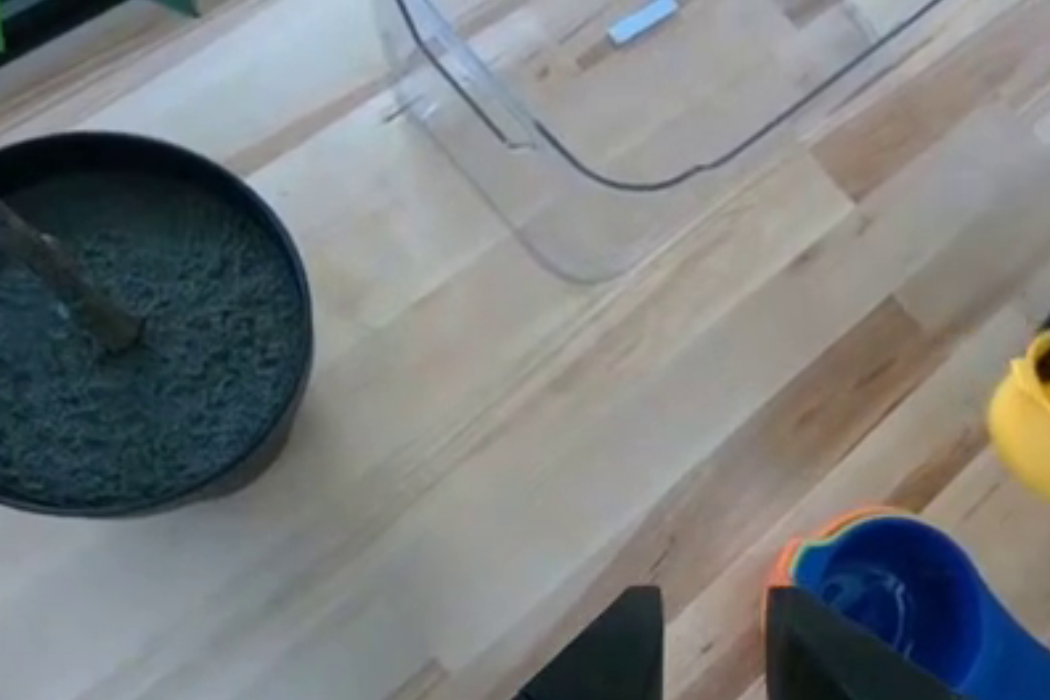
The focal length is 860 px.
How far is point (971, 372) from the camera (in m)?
0.43
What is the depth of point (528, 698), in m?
0.07
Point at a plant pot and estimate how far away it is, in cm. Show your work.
Position in the image: (70, 430)
Edge pixels: (87, 133), (87, 515)
Size in pixels = 515 - 133 = 382 px
Physical size ≈ 12.0 cm
Distance from the camera = focal length × physical size / size in pixels = 860 × 12.0 / 382 = 27.0 cm
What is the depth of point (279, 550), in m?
0.34
